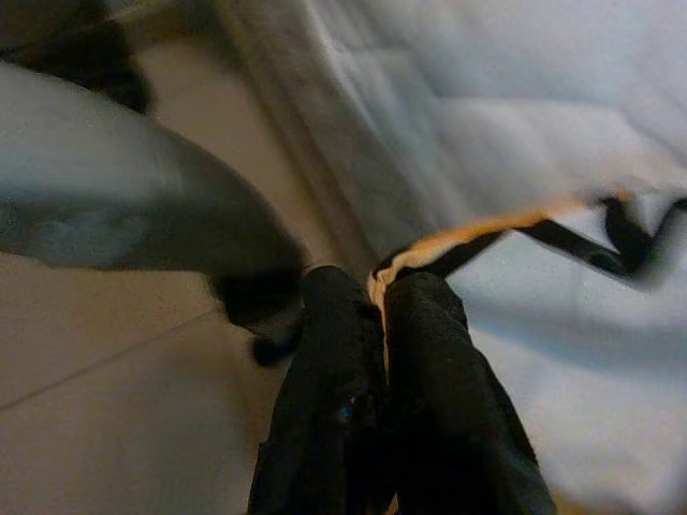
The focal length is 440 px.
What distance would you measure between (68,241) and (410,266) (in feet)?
0.655

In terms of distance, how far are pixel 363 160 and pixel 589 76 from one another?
0.614 ft

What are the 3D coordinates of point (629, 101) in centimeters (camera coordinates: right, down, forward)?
(9.9, -5.3, 14.9)

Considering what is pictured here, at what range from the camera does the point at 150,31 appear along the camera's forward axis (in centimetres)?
93.2

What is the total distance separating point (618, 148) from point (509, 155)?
0.039 meters

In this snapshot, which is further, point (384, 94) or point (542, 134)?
point (384, 94)

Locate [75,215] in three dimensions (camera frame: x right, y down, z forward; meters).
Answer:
(-0.132, -0.019, 0.212)

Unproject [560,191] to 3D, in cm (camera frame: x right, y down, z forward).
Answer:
(8.0, -2.3, 15.9)

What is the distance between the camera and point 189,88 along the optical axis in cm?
91.9

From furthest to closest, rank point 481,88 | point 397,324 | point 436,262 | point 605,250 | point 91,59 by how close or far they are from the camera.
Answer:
point 91,59 > point 481,88 > point 605,250 > point 436,262 > point 397,324

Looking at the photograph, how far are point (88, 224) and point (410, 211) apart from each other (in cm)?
17.9

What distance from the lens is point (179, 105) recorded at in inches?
35.67

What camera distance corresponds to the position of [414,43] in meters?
0.211

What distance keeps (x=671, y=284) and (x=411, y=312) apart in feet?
0.341

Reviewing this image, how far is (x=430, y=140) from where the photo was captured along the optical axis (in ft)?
0.707

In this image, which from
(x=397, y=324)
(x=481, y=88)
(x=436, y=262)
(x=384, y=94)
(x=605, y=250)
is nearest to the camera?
(x=397, y=324)

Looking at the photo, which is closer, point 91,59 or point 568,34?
point 568,34

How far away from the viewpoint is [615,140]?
15.0 cm

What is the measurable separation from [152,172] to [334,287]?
0.182m

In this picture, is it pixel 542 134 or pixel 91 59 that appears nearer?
pixel 542 134

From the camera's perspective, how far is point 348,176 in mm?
422

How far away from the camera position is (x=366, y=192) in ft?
1.233

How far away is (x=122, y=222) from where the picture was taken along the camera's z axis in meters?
0.229
